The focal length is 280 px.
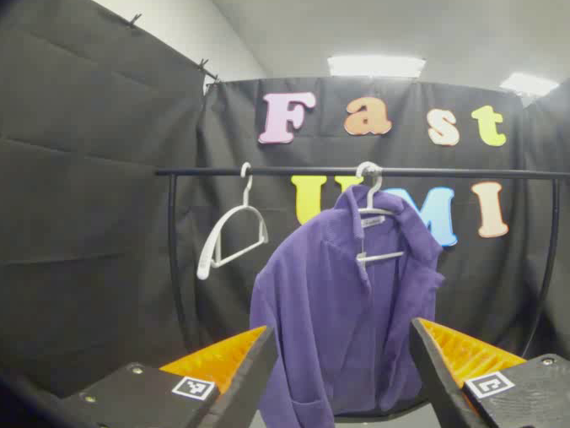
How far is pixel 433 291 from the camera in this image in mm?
447

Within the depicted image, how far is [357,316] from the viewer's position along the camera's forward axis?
1.470ft

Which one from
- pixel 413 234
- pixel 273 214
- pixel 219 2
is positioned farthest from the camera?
pixel 219 2

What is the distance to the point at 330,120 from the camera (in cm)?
127.3

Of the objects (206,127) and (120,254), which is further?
(206,127)

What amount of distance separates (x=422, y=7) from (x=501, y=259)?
2.39 metres

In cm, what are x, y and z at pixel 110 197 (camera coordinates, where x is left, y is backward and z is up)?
(69.1, -89.1, 5.2)

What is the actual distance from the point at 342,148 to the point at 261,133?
1.412ft

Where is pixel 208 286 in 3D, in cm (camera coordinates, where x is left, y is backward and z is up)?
(38.6, -126.0, -40.8)

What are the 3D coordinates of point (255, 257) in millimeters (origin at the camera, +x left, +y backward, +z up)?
(142, -1224, -229)

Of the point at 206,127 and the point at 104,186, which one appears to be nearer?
the point at 104,186

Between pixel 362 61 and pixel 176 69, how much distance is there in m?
2.25

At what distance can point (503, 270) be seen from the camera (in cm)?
92.8

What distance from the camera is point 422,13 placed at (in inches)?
60.60

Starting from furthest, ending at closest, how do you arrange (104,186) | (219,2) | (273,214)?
(219,2) > (273,214) > (104,186)

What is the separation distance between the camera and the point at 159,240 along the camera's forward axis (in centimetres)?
111.1

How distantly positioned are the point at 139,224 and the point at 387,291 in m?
0.98

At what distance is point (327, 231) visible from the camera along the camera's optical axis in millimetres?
438

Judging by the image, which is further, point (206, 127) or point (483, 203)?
point (206, 127)

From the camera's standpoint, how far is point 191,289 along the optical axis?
1209mm

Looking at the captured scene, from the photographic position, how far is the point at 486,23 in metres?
1.33

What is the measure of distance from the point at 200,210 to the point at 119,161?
491 mm

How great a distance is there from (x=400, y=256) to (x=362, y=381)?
1.108 ft
